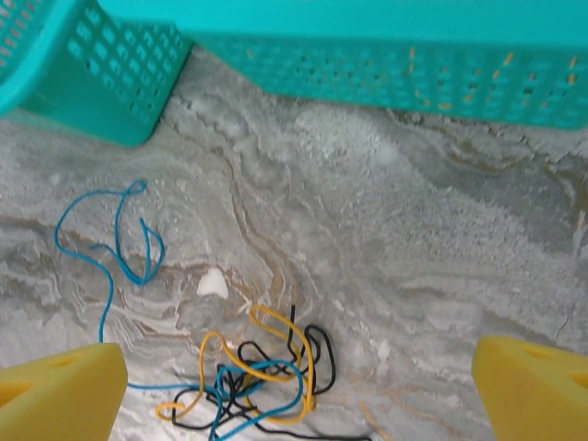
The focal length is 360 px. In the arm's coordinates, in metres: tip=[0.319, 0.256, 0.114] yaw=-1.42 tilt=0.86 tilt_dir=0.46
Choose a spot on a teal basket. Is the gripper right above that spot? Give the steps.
Teal basket: pixel (83, 73)
Spot straight below the gripper: (363, 356)
Gap right in the picture ≈ -0.124 m
Gap up in the picture ≈ 0.144 m
Picture right, in the arm's axes = (cos(yaw), sin(yaw)) = (cos(-1.42), sin(-1.42)) = (0.150, -0.989)
Picture up, in the arm's axes = (-sin(yaw), cos(yaw)) = (0.989, 0.150)
Move = gap right × picture right + gap up × picture up = -0.124 × (0.150, -0.989) + 0.144 × (0.989, 0.150) = (0.124, 0.144) m
Goal = tip + move = (0.319, 0.256) + (0.124, 0.144) = (0.443, 0.400) m
Distance to move = √(0.124² + 0.144²) = 0.190 m
Lined up (within 0.02 m)? 0.190 ≥ 0.02, so no
